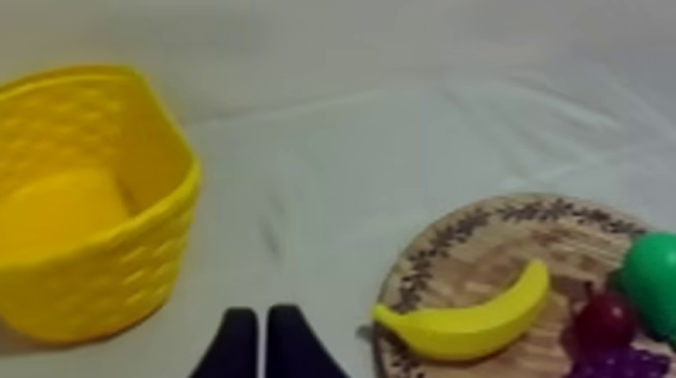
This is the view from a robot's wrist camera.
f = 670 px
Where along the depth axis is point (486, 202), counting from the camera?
0.608 meters
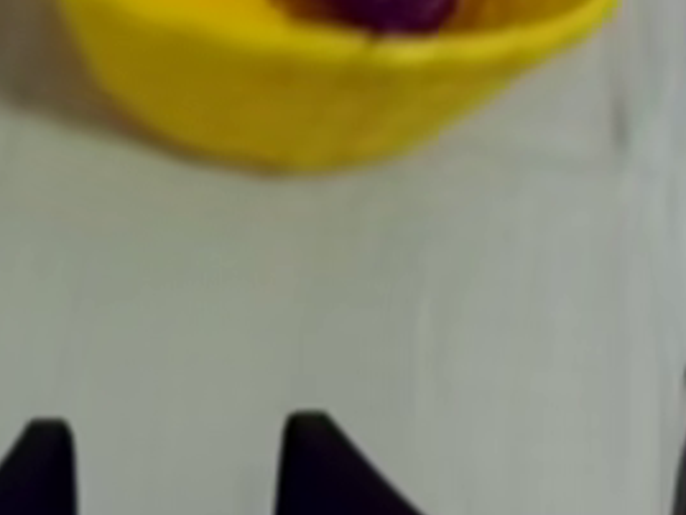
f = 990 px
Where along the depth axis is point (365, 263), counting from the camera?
0.376 meters
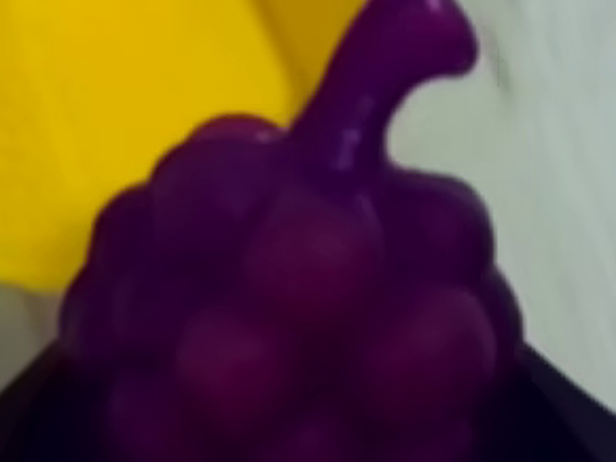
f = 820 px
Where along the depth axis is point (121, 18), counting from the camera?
0.415 meters
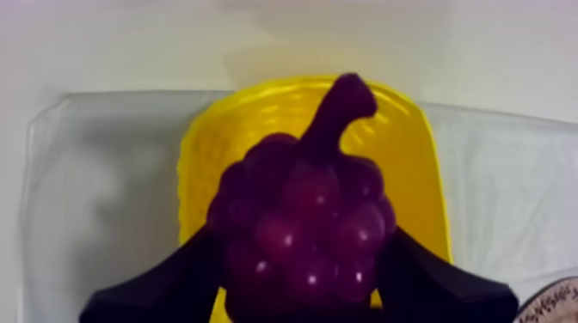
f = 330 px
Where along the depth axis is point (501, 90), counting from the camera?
0.319 meters
